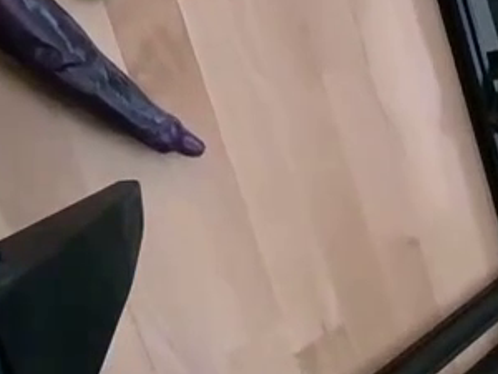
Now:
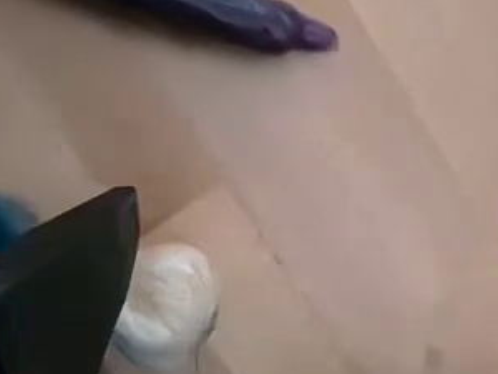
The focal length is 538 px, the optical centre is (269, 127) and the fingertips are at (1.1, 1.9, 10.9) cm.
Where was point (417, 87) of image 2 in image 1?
[252, 196]
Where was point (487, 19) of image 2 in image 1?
[306, 159]
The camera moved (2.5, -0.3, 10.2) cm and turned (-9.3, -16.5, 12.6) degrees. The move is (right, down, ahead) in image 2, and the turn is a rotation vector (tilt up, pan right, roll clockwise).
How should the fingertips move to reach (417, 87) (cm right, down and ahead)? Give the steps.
Match in image 1: (252, 196)
Lens distortion: small
Without the rotation = (252, 196) rotated by (9.3, 16.5, -12.6) degrees = (415, 94)
Shift in y = 94 - 87 = 7 px, too small to triangulate
Depth: about 26.5 cm
Right of the camera = (x - centre x) * depth / focal length = (417 - 269) * 26.5 / 538 = 7.3 cm
Down from the camera = (y - centre y) * depth / focal length = (87 - 127) * 26.5 / 538 = -2.0 cm
From the fingertips = (right, down, depth) - fingertips = (7.3, -2.0, 26.5) - (1.1, 1.9, 10.9) = (6.2, -3.9, 15.6) cm
Would the fingertips close on that exact spot? no
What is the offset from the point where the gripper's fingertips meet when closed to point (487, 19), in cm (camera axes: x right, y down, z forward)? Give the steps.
Match in image 1: (306, 159)
Lens distortion: small, but there's too little parallax to triangulate reliably
Depth: about 27.3 cm
Right of the camera = (x - centre x) * depth / focal length = (487 - 269) * 27.3 / 538 = 11.1 cm
Down from the camera = (y - centre y) * depth / focal length = (19 - 127) * 27.3 / 538 = -5.5 cm
From the fingertips = (right, down, depth) - fingertips = (11.1, -5.5, 27.3) - (1.1, 1.9, 10.9) = (10.0, -7.4, 16.4) cm
Would the fingertips close on that exact spot? no
